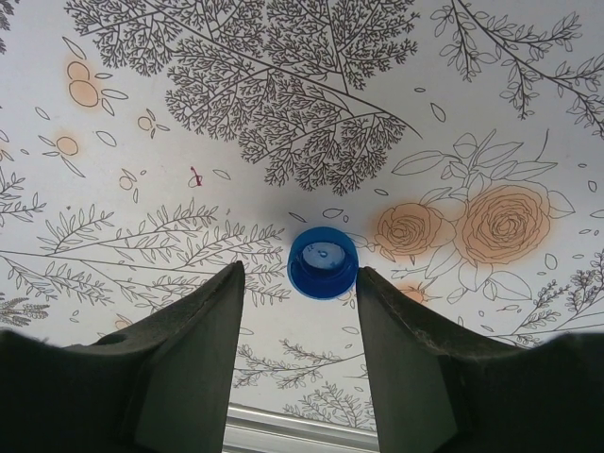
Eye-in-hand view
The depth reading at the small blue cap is seventeen centimetres.
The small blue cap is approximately three centimetres in width.
